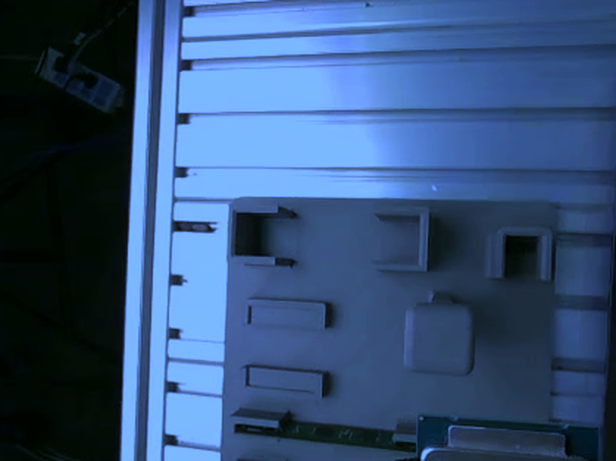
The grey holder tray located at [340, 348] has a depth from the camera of 39.0 centimetres.
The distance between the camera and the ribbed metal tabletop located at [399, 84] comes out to 40.0 centimetres.
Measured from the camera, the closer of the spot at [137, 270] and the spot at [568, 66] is the spot at [568, 66].
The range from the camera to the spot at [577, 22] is 37.4 centimetres.
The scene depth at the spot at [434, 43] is 39.6 centimetres.
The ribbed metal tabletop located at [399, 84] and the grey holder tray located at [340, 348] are 18.3 centimetres apart.
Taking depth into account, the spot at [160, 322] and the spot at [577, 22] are 34.7 centimetres apart.
